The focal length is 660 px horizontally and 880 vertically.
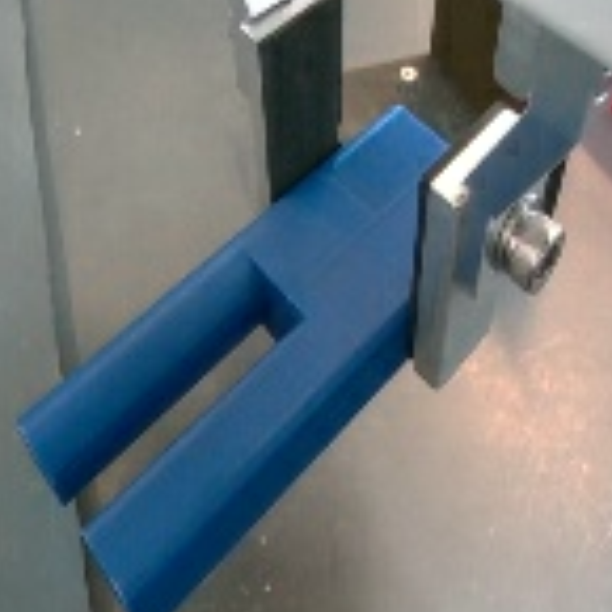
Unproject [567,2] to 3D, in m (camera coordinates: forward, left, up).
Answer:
(0.071, -0.028, 0.024)

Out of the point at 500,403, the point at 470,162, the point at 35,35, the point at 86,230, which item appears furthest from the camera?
the point at 35,35

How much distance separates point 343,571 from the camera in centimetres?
21.2

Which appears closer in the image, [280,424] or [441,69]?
[280,424]

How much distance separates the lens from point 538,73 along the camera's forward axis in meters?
0.113

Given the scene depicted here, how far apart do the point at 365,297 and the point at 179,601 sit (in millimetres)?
60

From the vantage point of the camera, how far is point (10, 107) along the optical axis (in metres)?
0.334

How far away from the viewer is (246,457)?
4.91 inches

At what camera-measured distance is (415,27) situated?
42.1 centimetres

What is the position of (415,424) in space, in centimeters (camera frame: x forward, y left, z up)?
(24.6, -4.2, -3.4)

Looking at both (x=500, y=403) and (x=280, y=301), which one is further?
(x=500, y=403)

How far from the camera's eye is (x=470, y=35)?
1.131 ft

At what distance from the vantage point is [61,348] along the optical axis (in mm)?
270

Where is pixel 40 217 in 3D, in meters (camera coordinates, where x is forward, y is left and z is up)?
(0.297, 0.116, 0.028)

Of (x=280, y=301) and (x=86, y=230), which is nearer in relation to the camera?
(x=280, y=301)

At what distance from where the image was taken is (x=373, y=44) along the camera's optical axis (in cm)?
40.8

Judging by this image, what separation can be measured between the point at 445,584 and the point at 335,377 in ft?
0.338

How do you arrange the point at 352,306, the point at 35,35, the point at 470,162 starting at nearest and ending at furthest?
1. the point at 470,162
2. the point at 352,306
3. the point at 35,35

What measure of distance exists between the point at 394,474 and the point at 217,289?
111 millimetres

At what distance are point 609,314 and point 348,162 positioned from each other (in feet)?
0.556

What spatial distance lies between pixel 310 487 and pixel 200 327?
0.326ft

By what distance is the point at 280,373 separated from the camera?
0.134m

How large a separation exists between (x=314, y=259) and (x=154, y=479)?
0.051 m
